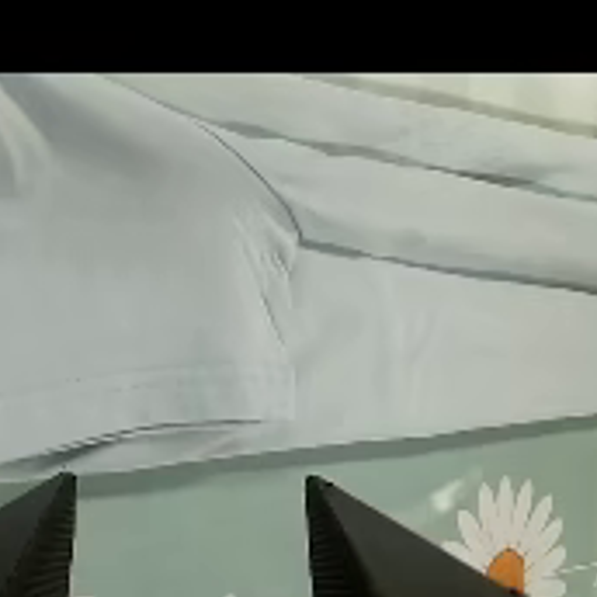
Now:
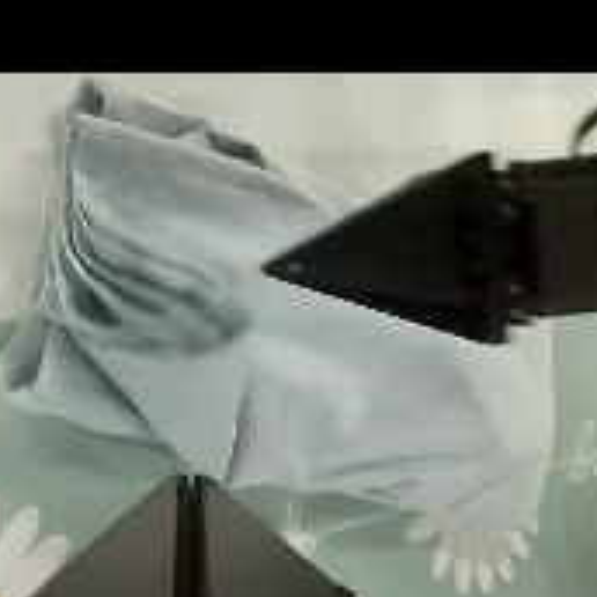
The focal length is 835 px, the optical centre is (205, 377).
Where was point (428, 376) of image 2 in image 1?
[487, 458]
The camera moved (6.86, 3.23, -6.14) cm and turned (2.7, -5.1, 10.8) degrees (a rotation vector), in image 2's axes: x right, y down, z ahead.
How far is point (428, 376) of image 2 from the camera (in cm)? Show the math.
Same point in image 1: (487, 458)
Lens distortion: small
Without the rotation = (487, 458) rotated by (-2.7, 5.1, -10.8) degrees = (588, 438)
Shift in x = 588 − 428 = 160 px
Pixels from centre = 588 − 205 = 383 px
Depth = (focal length × move right − pixels from centre × move ahead) ÷ shift = (835 × 6.86 − 383 × (-6.14)) ÷ 160 = (5728.1 − (-2351.62)) ÷ 160 = 8079.72 ÷ 160 = 50.5 cm
